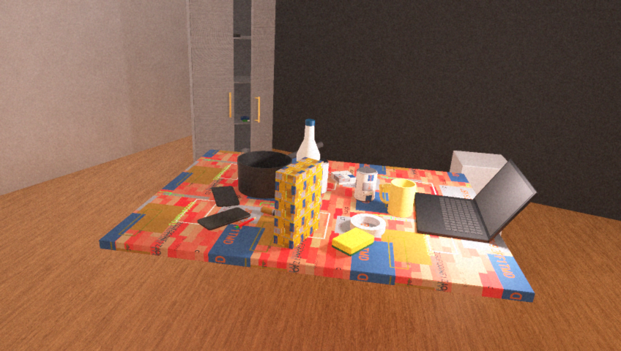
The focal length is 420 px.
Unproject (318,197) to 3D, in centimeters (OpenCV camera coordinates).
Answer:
(2.3, 6.4, 125.9)

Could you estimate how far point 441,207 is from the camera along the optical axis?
4.864 ft

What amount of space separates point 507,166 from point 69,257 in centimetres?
220.5

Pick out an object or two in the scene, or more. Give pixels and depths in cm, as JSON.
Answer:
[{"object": "box", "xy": [343, 177], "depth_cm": 166.9}, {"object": "sponge", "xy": [352, 241], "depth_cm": 119.3}, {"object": "phone", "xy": [223, 218], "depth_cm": 132.3}]

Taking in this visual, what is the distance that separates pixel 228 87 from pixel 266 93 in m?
0.253

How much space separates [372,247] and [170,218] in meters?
0.628

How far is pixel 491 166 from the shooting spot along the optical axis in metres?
2.255

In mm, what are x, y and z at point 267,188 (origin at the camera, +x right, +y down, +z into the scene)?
(-150, 45, 1485)

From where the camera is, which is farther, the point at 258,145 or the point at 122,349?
the point at 258,145

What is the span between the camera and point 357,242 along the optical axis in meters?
1.191

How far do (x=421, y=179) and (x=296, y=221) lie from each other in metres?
0.791

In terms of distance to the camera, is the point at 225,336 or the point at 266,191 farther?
the point at 225,336

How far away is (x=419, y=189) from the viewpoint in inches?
65.66

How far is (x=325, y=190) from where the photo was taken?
1569mm

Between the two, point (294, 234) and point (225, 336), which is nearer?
point (294, 234)

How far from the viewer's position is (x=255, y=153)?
163.0cm

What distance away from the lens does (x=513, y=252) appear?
261.2cm

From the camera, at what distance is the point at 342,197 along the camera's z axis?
155.1 cm
